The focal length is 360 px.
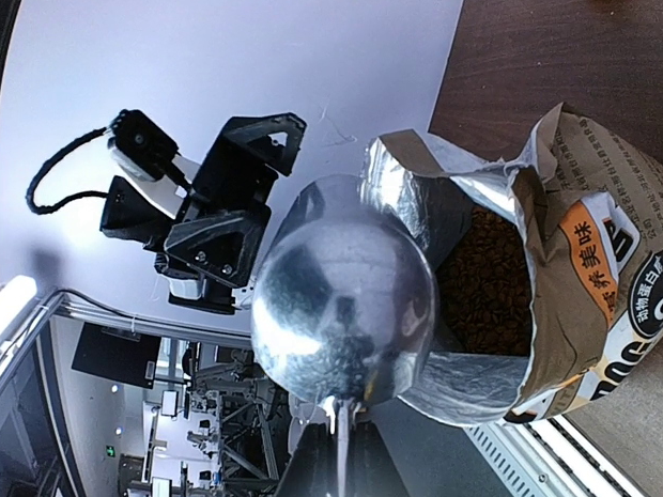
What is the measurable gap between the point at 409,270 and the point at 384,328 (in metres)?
0.018

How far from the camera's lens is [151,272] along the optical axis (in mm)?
727

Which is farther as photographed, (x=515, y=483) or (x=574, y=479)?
(x=515, y=483)

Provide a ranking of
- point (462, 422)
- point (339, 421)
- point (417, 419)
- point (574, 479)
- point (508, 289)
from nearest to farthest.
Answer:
point (339, 421) → point (462, 422) → point (508, 289) → point (574, 479) → point (417, 419)

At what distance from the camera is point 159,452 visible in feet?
10.139

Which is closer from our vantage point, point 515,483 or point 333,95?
point 515,483

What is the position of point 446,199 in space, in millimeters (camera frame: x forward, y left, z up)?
(255, -84, 36)

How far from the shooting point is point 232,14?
0.589 meters

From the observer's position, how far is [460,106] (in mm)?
617

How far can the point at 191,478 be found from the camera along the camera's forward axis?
9.472 feet

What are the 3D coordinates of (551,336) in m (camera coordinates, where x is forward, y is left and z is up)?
(0.110, -0.077, -0.031)

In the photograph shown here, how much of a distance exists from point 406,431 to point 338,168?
53.9 cm

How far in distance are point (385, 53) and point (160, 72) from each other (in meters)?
0.461

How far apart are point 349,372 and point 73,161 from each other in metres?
0.775

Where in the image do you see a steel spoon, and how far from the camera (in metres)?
(343, 304), 0.085 metres

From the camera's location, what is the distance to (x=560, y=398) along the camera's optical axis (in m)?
0.178

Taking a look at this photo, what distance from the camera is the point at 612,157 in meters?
0.182

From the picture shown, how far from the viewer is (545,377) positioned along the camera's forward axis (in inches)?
4.20
